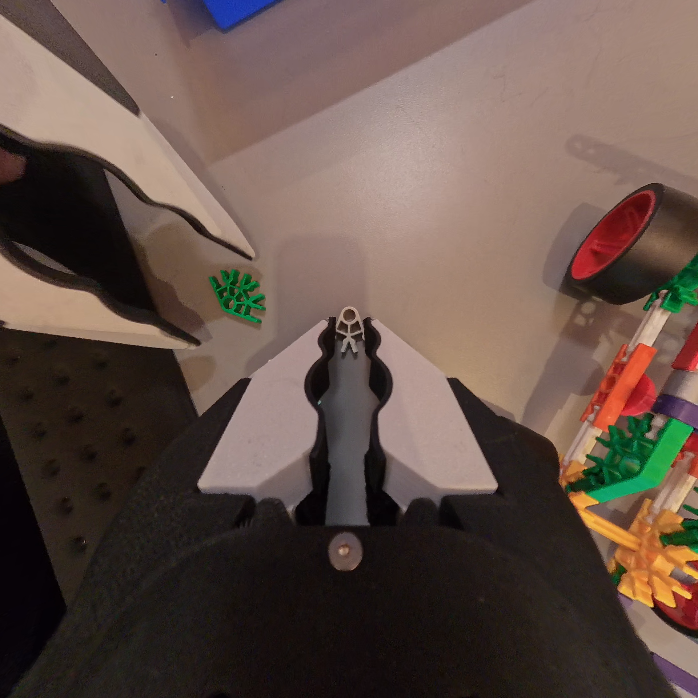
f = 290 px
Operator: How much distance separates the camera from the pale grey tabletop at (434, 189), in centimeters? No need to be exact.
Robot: 15 cm
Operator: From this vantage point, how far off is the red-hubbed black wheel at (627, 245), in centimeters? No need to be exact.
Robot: 11 cm
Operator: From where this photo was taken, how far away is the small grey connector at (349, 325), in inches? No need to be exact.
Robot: 6 in
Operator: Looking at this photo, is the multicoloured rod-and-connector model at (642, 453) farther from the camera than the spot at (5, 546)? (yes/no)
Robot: No
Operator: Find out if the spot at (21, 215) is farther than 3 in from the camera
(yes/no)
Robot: Yes
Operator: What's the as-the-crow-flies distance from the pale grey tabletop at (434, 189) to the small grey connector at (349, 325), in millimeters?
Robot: 84 mm
